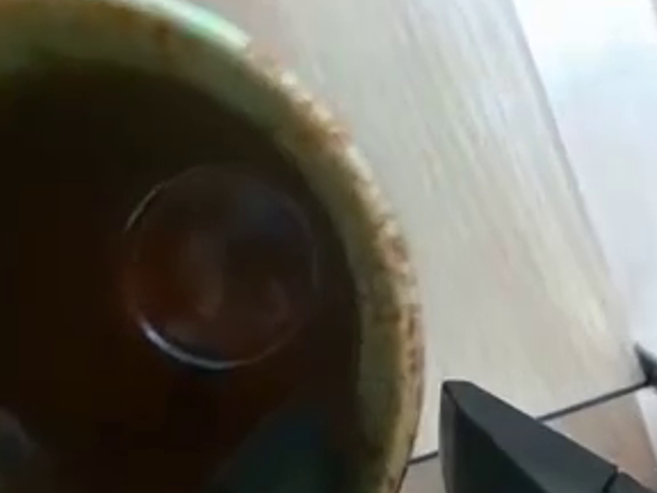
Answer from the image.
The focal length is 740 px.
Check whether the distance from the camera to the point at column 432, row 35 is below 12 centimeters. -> No
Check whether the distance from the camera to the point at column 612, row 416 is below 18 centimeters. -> No
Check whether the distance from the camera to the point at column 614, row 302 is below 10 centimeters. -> No
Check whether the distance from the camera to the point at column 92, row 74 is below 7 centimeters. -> No
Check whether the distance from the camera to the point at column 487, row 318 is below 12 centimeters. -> No
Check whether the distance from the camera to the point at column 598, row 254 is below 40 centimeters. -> Yes
